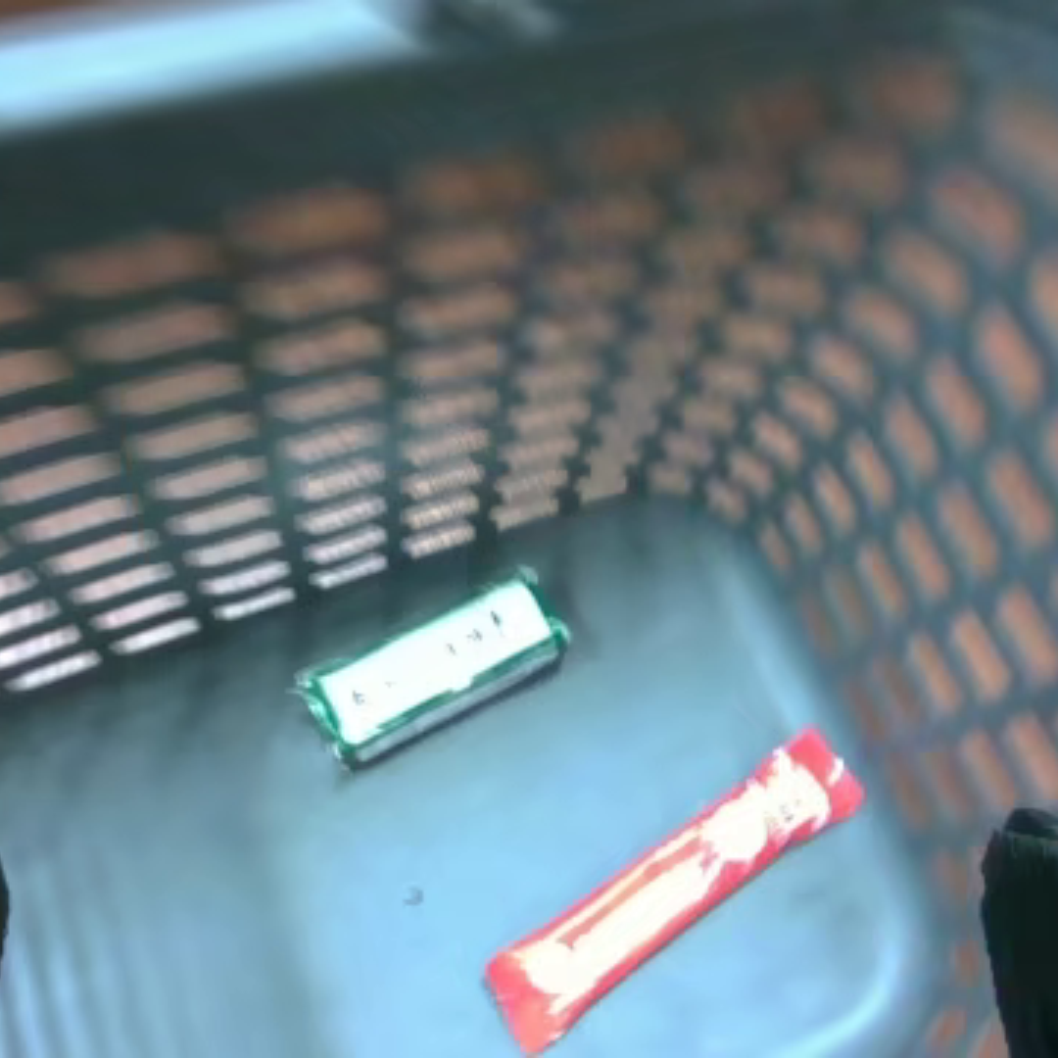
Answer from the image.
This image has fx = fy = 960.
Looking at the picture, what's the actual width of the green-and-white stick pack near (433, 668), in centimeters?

roughly 3.5 cm

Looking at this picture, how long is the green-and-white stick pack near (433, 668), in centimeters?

roughly 9.3 cm

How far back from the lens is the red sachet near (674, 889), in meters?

roughly 0.337 m

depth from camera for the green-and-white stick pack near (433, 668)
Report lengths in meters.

roughly 0.342 m

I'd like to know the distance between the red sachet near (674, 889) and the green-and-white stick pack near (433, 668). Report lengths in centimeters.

roughly 11.6 cm

